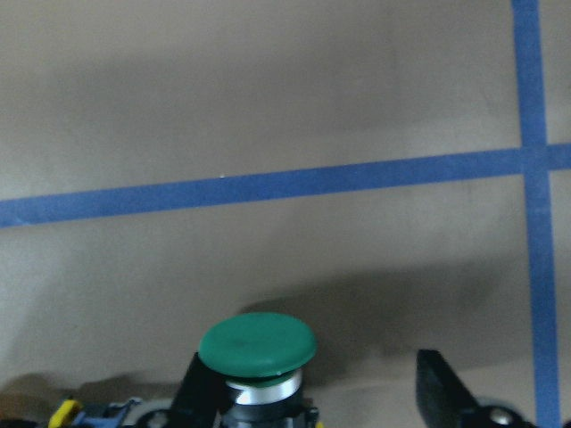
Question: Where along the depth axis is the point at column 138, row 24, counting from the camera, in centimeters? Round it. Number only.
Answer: 15

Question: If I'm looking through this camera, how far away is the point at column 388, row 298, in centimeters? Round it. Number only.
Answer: 16

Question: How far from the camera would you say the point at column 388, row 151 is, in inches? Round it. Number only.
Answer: 6

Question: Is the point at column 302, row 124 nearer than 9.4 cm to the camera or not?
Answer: Nope

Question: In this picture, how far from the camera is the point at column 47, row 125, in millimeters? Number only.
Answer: 152

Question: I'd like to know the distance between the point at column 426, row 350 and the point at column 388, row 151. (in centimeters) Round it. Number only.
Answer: 7

